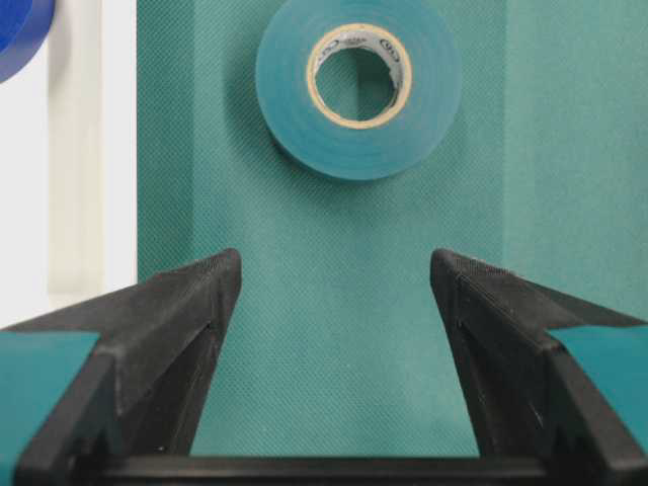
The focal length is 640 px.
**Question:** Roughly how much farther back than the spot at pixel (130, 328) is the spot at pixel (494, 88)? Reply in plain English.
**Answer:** Roughly 5.5 inches farther from the camera.

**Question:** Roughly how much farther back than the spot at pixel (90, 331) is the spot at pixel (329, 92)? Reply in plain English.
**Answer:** Roughly 5.5 inches farther from the camera.

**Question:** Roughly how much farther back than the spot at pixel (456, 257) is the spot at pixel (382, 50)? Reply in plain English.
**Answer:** Roughly 3.3 inches farther from the camera.

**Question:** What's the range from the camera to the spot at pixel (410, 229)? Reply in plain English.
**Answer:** I'd say 9.4 inches.

